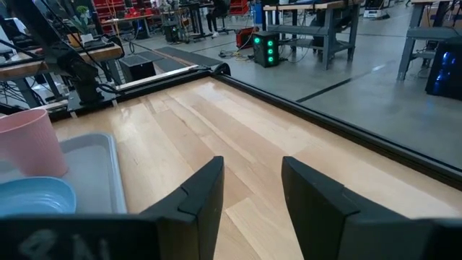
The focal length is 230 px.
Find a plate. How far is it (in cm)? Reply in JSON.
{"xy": [37, 195], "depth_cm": 33.6}
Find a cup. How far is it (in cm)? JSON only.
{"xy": [29, 144], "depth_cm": 33.9}
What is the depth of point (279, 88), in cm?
287.5
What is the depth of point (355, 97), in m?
2.435
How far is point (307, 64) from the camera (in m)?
3.597
